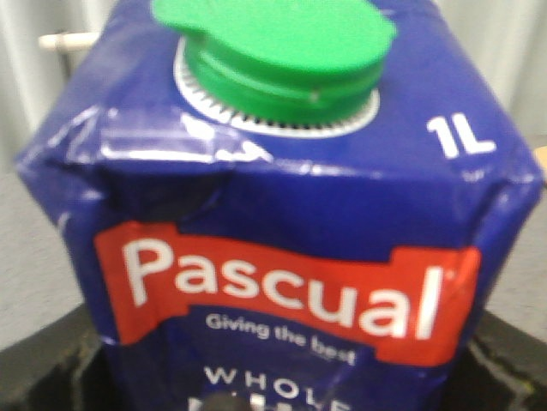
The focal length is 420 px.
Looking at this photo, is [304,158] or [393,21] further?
[393,21]

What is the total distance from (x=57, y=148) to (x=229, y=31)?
0.086 feet

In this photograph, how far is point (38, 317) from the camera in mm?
318

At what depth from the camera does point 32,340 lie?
2.85 inches

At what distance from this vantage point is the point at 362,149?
0.053 m

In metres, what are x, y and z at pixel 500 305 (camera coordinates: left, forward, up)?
(-0.175, 0.332, -0.077)

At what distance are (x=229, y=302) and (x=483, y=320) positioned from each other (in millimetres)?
47

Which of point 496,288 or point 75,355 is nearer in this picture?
point 75,355

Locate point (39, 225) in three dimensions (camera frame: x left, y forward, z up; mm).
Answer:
(227, 414, -19)

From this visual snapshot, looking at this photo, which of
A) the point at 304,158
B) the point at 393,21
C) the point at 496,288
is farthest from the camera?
the point at 496,288

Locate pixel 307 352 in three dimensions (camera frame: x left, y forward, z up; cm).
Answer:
(-0.5, 7.0, -2.4)

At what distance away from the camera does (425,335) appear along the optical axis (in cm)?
6.3

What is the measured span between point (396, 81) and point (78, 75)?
47mm

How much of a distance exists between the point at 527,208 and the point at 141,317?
0.186ft

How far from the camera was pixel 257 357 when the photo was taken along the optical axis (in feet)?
0.239

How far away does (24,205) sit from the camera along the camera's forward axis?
0.442 meters

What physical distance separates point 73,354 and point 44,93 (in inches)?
19.31

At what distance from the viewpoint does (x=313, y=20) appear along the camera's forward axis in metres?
0.056

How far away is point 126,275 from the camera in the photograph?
0.203 feet

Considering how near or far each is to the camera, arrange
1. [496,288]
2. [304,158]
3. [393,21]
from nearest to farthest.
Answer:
[304,158]
[393,21]
[496,288]

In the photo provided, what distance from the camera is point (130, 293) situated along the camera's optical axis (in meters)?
0.064

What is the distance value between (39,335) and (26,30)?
1.559ft
